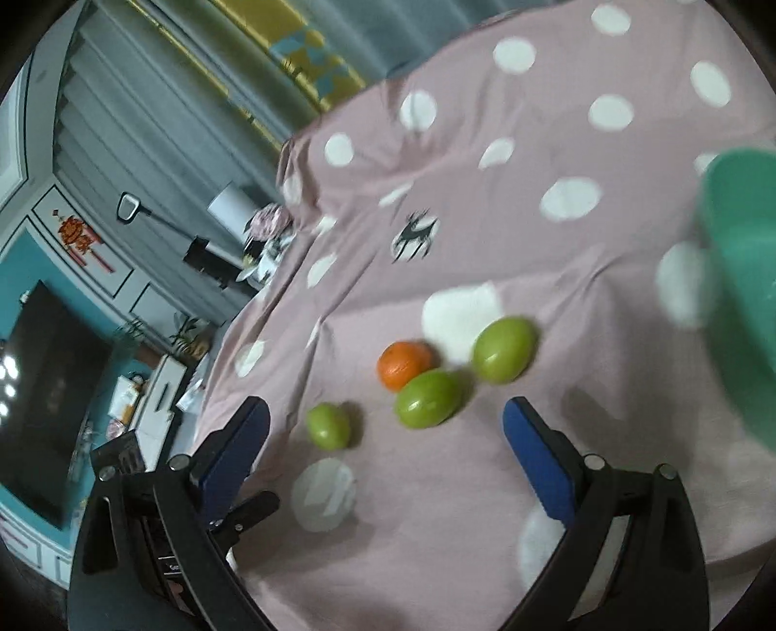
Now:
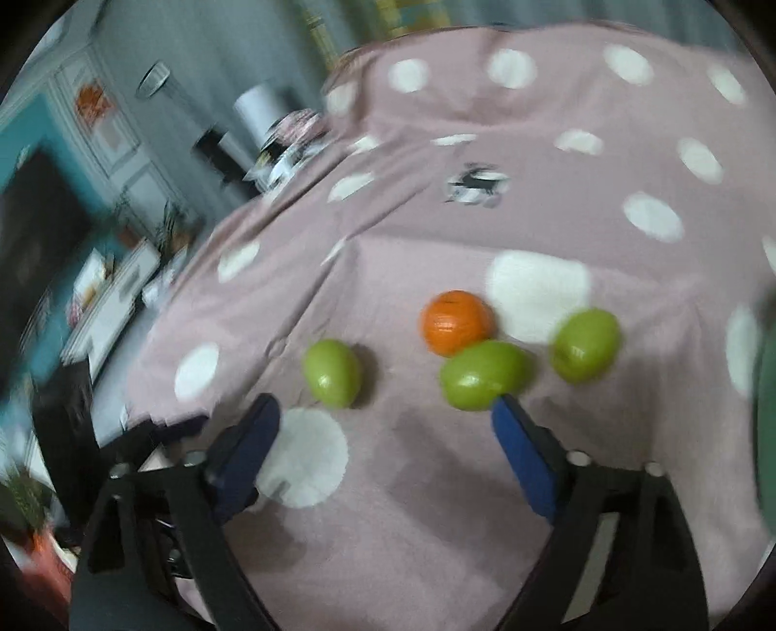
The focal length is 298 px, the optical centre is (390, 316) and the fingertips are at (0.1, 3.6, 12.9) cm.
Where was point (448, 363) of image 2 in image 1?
[398, 397]
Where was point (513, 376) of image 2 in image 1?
[444, 393]
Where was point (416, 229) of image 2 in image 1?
[369, 297]
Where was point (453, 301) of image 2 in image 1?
[393, 351]
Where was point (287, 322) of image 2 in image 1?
[293, 398]
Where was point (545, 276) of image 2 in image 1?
[462, 305]
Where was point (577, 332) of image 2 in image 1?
[489, 343]
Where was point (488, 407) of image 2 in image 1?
[433, 422]
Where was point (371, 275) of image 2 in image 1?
[344, 346]
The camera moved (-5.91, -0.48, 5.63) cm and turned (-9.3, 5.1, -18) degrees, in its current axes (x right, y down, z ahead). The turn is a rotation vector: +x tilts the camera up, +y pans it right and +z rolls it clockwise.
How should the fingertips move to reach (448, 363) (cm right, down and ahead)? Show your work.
Match in image 1: (398, 397)
Lens distortion: small
With the camera's turn undone = (398, 397) rotated by (9.3, -5.1, 18) degrees = (355, 342)
Shift in x = 355 - 448 = -93 px
Pixels from centre = 355 - 390 = -35 px
Depth = (focal length · move right - pixels from centre · move ahead) / shift = (298 · (-5.91) - (-35) · 5.63) / (-93) = (-1761.18 - (-197.05)) / (-93) = -1564.13 / (-93) = 16.8 cm
Right of the camera = (x - centre x) · depth / focal length = (448 - 390) · 16.8 / 298 = 3.3 cm
Down from the camera = (y - centre y) · depth / focal length = (363 - 316) · 16.8 / 298 = 2.6 cm
Offset = (right, down, depth) - fingertips = (3.3, 2.6, 16.8) - (0.1, 3.6, 12.9) = (3.2, -1.0, 3.9) cm
Between the fingers? no
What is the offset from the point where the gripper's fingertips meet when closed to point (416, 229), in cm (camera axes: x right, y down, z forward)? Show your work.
Match in image 1: (369, 297)
Lens distortion: small
With the camera's turn undone = (369, 297) rotated by (9.3, -5.1, 18) degrees = (357, 238)
Shift in x = 357 - 416 = -59 px
Pixels from centre = 357 - 390 = -33 px
Depth = (focal length · move right - pixels from centre · move ahead) / shift = (298 · (-5.91) - (-33) · 5.63) / (-59) = (-1761.18 - (-185.79)) / (-59) = -1575.39 / (-59) = 26.7 cm
Right of the camera ≈ 2.4 cm
Down from the camera ≈ -8.1 cm
Offset = (right, down, depth) - fingertips = (2.4, -8.1, 26.7) - (0.1, 3.6, 12.9) = (2.3, -11.7, 13.8) cm
Between the fingers? no
